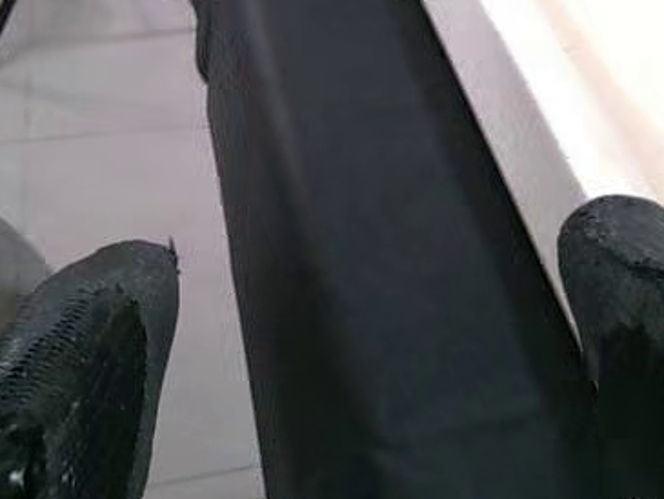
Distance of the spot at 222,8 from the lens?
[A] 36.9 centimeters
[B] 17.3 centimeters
A

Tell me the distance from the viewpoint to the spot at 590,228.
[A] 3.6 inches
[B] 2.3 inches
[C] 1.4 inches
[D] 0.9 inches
A

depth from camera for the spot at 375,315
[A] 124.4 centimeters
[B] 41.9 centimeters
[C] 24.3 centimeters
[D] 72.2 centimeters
C

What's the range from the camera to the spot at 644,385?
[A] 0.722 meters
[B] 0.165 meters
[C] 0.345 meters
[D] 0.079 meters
D

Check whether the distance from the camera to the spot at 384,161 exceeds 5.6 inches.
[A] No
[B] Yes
B

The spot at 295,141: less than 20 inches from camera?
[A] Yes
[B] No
A

